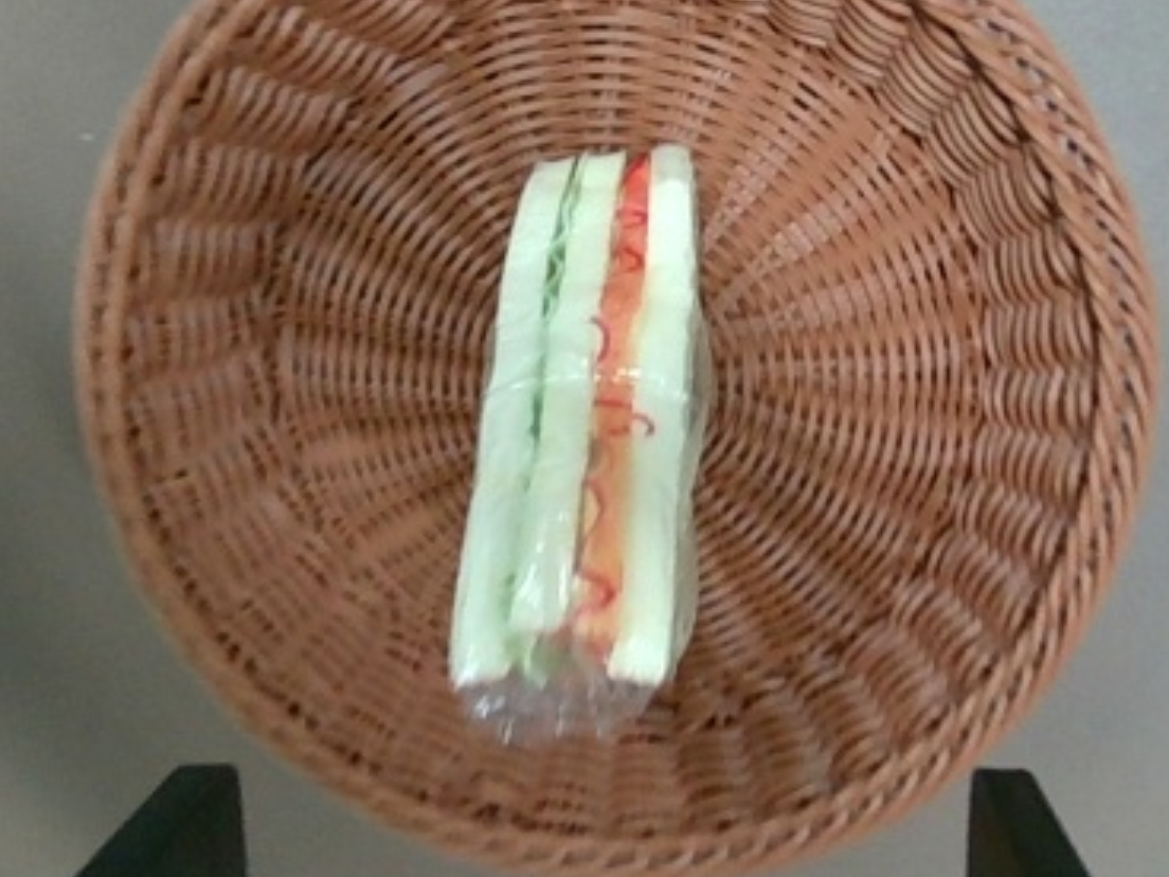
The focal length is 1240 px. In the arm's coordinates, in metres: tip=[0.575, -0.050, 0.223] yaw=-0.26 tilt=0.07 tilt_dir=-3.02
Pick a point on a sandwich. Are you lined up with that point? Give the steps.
Sandwich: at (592, 449)
Where the gripper would land: (692, 497)
Gap right in the image ≈ -0.022 m
Gap up in the image ≈ 0.013 m
Image right, in the arm's axes = (cos(yaw), sin(yaw)) = (cos(-0.26), sin(-0.26)) = (0.966, -0.257)
Image up, in the arm's axes = (-sin(yaw), cos(yaw)) = (0.257, 0.966)
Move = gap right × image right + gap up × image up = -0.022 × (0.966, -0.257) + 0.013 × (0.257, 0.966) = (-0.018, 0.018) m
New position = tip + move = (0.575, -0.050) + (-0.018, 0.018) = (0.557, -0.032) m
Distance to move = √((-0.018)² + 0.018²) = 0.025 m
Lined up (within 0.02 m)? 0.025 ≥ 0.02, so no
